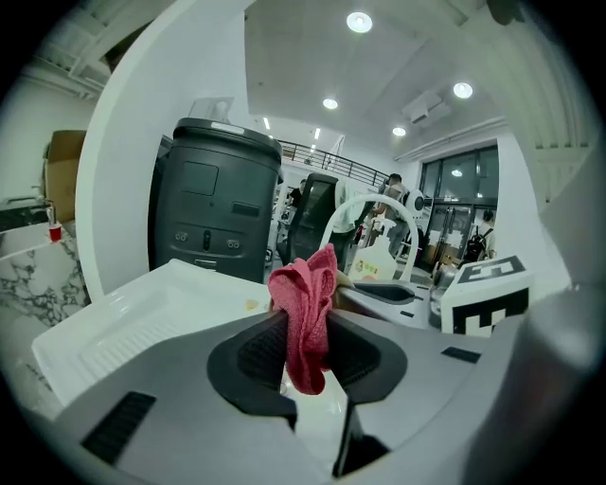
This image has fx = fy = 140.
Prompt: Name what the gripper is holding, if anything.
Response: A red cloth

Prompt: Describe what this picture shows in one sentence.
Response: A wide-angle view from a gripper holding a red cloth beside a white basin, with a large dark bin-like object, a bottle and people in a bright indoor space behind it.

Prompt: How far is the cloth at pixel x=305, y=316 from the surface at x=240, y=260 in cm?
Response: 61.5 centimetres

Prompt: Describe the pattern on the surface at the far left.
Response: White with dark marble-like veins

